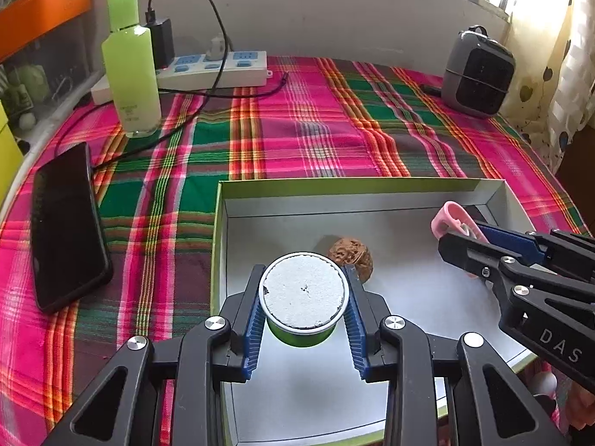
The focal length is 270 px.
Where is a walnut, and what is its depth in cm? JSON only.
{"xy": [353, 255], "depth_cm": 14.4}
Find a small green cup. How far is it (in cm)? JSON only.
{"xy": [302, 302], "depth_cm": 9.2}
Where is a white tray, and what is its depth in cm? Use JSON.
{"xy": [493, 194], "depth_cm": 20.5}
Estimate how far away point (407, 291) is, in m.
0.156
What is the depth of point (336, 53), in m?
0.472
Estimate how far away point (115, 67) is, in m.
0.166
